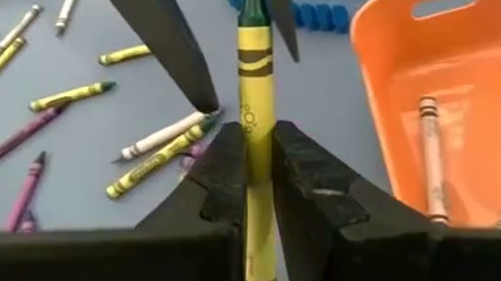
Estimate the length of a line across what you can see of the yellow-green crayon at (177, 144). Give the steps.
Actual size ≈ 9.3 cm
Edge pixels: (108, 195), (218, 116)
Apparent size = √((218 - 108)² + (195 - 116)²) = 135 px
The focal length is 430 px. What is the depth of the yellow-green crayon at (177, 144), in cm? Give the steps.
Depth = focal length × actual size / apparent size = 430 × 9.3 / 135 = 29.6 cm
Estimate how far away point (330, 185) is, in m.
0.073
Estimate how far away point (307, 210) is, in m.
0.075
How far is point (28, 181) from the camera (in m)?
0.337
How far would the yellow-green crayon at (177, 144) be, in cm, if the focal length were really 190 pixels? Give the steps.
Depth = focal length × actual size / apparent size = 190 × 9.3 / 135 = 13.1 cm
